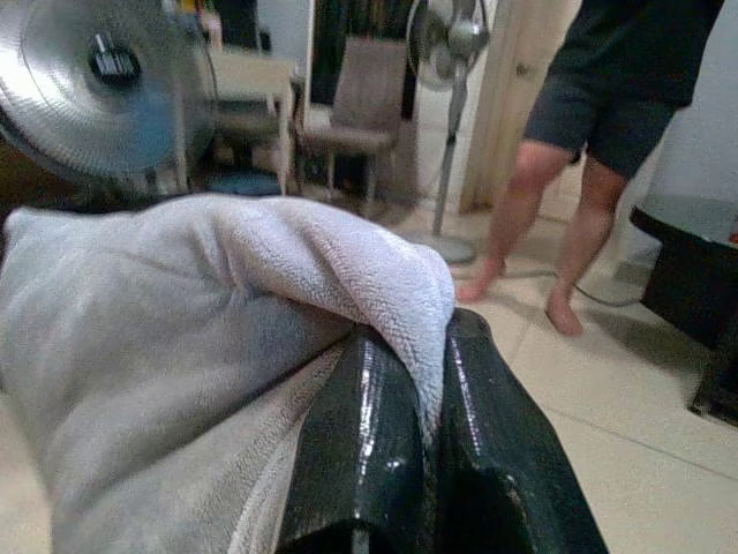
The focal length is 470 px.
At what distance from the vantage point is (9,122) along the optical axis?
0.80 m

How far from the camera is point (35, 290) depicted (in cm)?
17.4

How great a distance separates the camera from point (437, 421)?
68mm

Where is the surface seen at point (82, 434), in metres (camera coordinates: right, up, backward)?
(-0.080, -0.043, -0.127)

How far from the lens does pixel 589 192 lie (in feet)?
4.42

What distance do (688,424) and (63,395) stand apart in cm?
123.0

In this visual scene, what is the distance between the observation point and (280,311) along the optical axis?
0.10 m

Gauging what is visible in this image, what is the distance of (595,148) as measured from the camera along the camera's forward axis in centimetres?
125.8

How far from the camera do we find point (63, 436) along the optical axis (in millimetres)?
133

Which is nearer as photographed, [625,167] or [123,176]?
[123,176]

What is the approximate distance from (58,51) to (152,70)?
158 millimetres

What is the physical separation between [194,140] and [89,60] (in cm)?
22.9

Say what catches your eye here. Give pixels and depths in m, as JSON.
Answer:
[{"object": "standing fan", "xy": [105, 82], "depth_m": 0.866}]

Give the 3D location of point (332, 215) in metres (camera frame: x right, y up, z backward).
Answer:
(-0.009, 0.014, -0.102)

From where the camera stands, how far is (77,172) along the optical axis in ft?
2.87

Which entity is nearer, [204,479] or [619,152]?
[204,479]

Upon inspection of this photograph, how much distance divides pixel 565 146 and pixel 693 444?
74.6cm

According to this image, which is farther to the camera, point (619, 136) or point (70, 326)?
point (619, 136)
